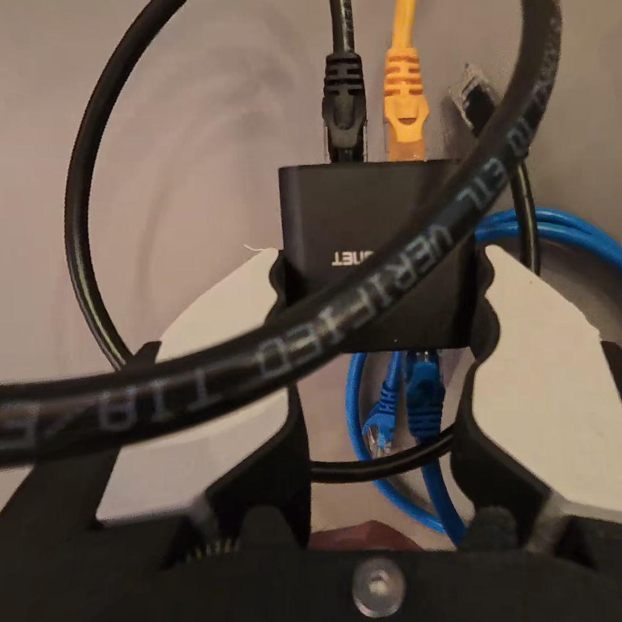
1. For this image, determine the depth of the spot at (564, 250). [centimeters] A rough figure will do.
16
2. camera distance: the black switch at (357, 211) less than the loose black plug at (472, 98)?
yes
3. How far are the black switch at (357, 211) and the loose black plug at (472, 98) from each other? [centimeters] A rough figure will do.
7
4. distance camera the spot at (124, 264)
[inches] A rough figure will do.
9
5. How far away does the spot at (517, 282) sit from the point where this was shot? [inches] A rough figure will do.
4
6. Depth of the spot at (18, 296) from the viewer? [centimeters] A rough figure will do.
24
